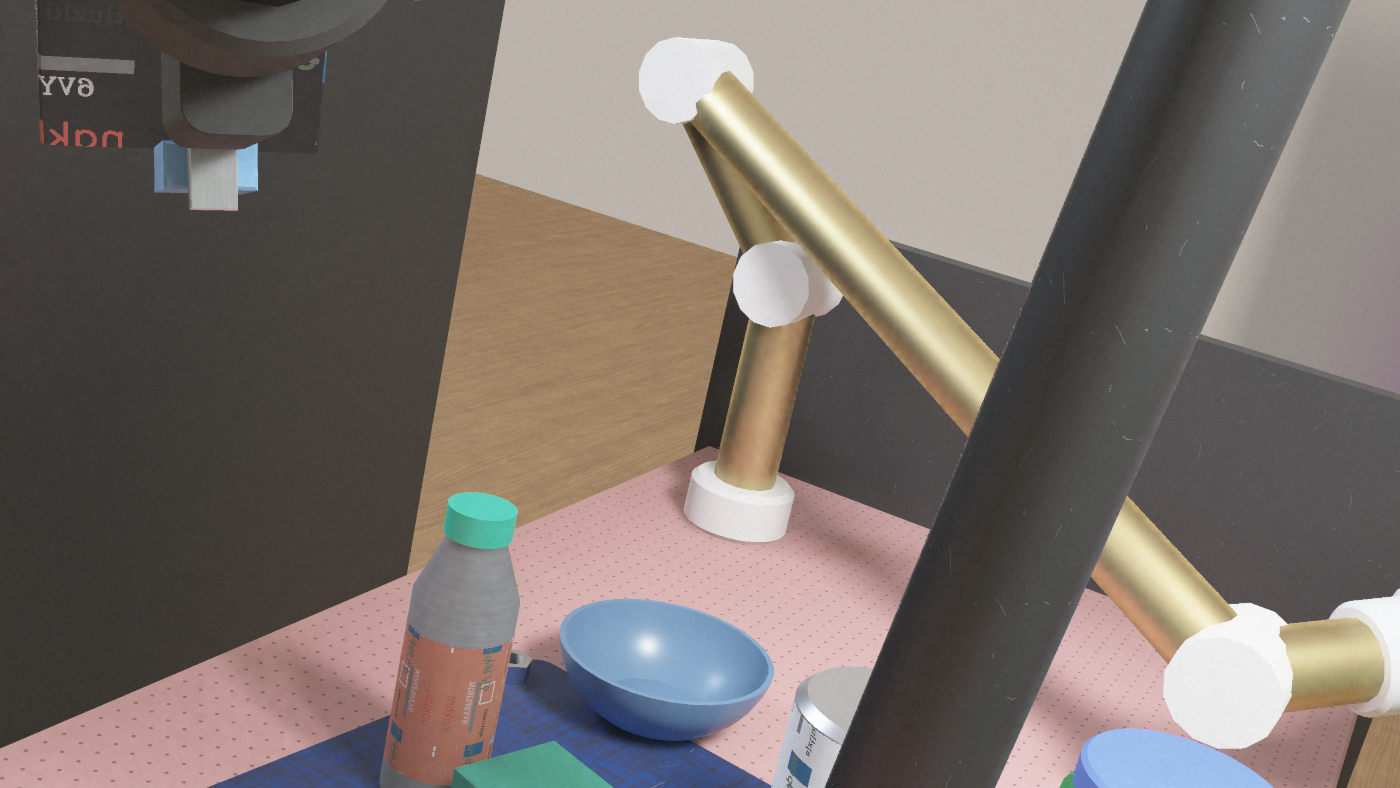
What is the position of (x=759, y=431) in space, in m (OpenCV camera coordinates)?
(0.040, 0.025, 1.068)

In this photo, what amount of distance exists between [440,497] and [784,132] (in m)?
2.051

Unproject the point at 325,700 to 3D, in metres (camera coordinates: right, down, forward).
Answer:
(-0.182, 0.149, 0.775)

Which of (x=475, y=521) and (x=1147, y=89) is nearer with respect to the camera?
(x=1147, y=89)

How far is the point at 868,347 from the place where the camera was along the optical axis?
1.184m

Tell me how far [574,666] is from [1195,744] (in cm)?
29.7

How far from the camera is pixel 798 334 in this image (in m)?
1.051

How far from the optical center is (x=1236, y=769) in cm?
63.4

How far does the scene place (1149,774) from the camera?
0.614m

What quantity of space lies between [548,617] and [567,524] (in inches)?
5.60

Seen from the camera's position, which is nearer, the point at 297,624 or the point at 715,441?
the point at 297,624

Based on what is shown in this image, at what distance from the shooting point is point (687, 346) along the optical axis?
14.172ft

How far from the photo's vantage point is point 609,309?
4.518m

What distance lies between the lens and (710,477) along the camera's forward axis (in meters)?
1.088

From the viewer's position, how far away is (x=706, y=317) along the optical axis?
4.666 metres

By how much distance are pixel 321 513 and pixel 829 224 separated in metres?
0.558

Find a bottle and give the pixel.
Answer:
(455,648)

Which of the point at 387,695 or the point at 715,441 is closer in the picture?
the point at 387,695
